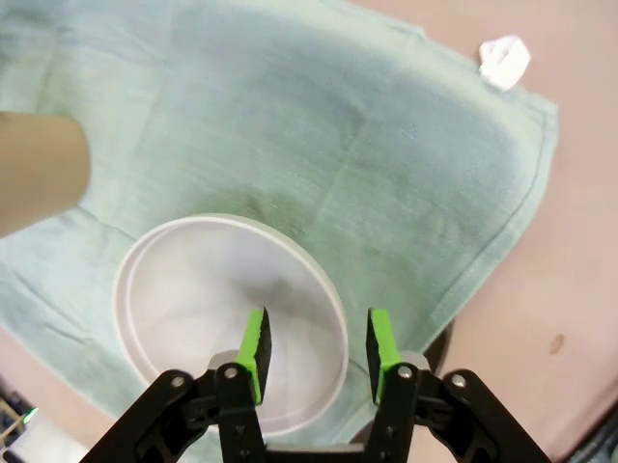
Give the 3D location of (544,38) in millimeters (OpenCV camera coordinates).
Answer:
(128, -111, 141)

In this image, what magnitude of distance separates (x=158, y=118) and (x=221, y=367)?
145mm

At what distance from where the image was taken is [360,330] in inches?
7.50

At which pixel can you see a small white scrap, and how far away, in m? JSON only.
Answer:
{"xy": [504, 60], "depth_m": 0.144}

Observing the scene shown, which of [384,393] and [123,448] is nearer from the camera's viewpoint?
[123,448]

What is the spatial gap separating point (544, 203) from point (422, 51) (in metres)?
0.105

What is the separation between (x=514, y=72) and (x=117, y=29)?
0.741 feet

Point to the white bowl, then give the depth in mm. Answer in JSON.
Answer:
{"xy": [213, 309], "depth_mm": 169}

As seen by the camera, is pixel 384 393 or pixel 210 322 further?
pixel 210 322

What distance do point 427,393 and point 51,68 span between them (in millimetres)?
292

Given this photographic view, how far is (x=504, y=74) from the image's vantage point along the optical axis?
14.5cm

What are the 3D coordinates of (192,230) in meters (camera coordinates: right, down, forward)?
(-0.055, -0.004, 0.152)

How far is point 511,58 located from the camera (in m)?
0.142

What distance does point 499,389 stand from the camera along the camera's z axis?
0.198 metres

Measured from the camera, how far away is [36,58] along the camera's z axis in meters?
0.177

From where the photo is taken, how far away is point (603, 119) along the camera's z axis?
0.146 m

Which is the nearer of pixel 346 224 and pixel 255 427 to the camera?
pixel 255 427

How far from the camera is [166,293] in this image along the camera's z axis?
0.167 m

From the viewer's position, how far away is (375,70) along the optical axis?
0.144 metres
